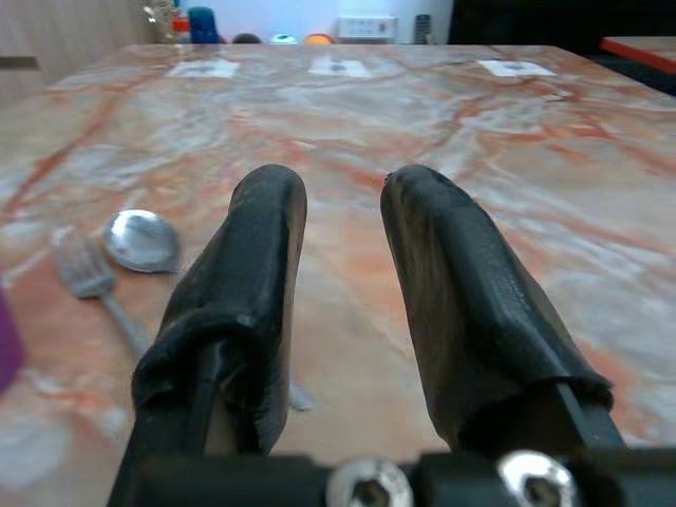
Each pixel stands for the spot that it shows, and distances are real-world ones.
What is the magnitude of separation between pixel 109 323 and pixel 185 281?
17.3 cm

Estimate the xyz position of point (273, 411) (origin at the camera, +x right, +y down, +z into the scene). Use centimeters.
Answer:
(-1.1, 3.0, 7.8)

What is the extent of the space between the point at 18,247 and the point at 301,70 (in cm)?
51.2

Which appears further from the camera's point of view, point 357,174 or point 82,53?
point 82,53

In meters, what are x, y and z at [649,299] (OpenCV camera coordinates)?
(0.173, 0.029, 0.236)

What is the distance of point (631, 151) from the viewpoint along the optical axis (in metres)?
0.408

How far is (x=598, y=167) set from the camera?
378 millimetres

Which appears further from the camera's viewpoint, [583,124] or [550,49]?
[550,49]

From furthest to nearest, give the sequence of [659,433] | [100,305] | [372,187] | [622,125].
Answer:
[622,125]
[372,187]
[100,305]
[659,433]

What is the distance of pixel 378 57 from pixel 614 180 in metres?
0.510

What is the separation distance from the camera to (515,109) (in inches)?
20.14

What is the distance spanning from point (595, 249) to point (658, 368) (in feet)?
0.314

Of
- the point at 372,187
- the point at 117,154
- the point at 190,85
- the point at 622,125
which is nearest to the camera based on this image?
the point at 372,187

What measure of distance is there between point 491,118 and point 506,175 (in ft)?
0.488

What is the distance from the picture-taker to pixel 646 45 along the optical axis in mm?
844

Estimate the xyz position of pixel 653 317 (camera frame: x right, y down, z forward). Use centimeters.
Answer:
(16.7, 3.7, 22.4)

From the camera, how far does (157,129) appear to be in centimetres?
45.1

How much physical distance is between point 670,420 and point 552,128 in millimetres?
357

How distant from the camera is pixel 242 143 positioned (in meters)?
0.415

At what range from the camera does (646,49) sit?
81.1 cm

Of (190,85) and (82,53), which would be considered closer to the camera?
(190,85)

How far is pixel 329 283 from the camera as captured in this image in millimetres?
242

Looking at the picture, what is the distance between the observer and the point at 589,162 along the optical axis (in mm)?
386
